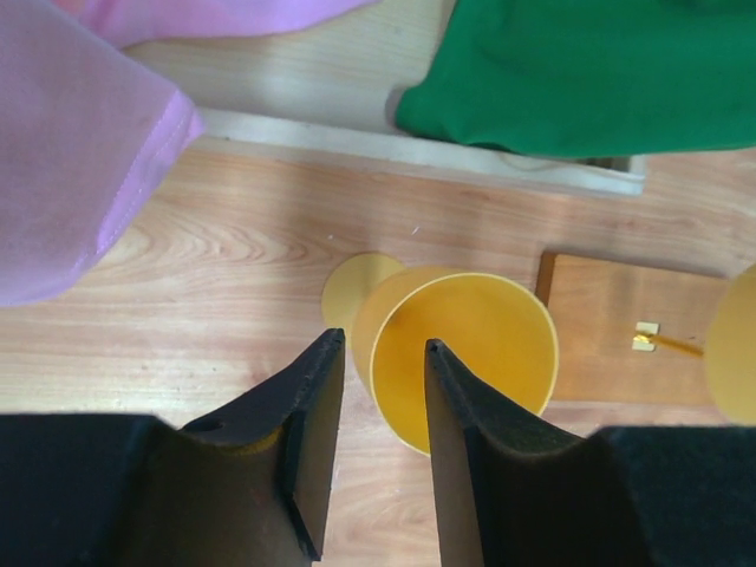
1. The pink garment at pixel (126, 23), relative to the gripper: left side or right side?
left
